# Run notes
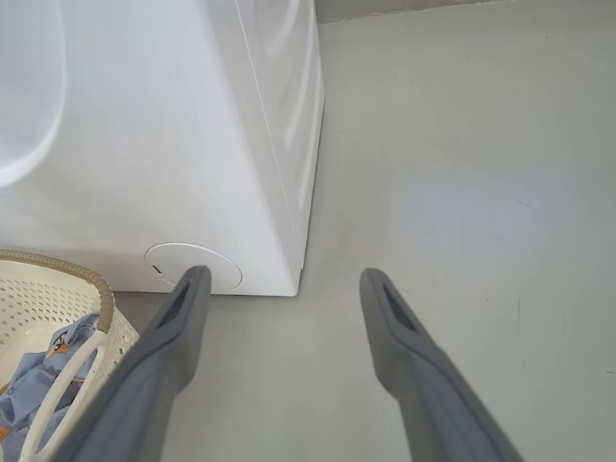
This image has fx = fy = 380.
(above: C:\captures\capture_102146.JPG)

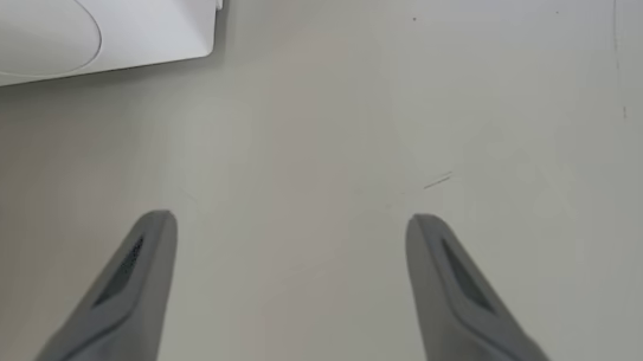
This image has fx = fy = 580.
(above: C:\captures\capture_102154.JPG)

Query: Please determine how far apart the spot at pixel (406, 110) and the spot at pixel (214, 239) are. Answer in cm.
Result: 13.3 centimetres
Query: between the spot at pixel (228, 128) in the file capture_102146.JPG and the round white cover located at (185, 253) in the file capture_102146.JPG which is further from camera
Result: The round white cover located at (185, 253) in the file capture_102146.JPG
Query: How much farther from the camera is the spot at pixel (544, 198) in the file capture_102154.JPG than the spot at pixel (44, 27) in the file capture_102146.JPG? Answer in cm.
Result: 10.3 centimetres
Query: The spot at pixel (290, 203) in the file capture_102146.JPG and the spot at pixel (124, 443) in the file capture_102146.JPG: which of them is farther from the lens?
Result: The spot at pixel (290, 203) in the file capture_102146.JPG
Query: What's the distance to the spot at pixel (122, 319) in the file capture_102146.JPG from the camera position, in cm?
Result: 35.2 centimetres
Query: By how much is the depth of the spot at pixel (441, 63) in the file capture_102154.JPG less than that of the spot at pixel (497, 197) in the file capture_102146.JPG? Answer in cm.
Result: 16.0 centimetres
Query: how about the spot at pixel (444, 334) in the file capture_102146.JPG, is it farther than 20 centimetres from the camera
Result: Yes
